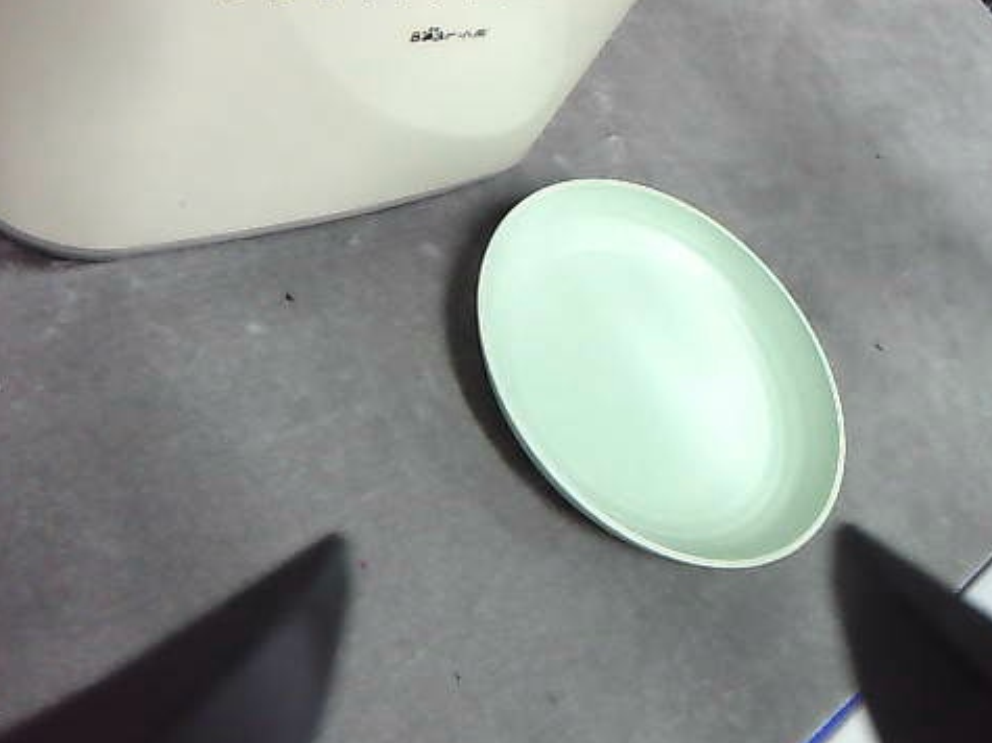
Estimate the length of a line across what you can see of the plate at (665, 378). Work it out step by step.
Actual size ≈ 20.1 cm
Edge pixels: (503, 219), (816, 532)
Apparent size = √((816 − 503)² + (532 − 219)²) = 443 px
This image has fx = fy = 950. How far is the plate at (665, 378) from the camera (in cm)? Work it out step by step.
Depth = focal length × actual size / apparent size = 950 × 20.1 / 443 = 43.1 cm
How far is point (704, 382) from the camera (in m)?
0.474
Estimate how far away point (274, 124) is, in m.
0.305
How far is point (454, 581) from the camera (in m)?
0.352
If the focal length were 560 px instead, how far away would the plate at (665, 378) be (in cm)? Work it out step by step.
Depth = focal length × actual size / apparent size = 560 × 20.1 / 443 = 25.4 cm
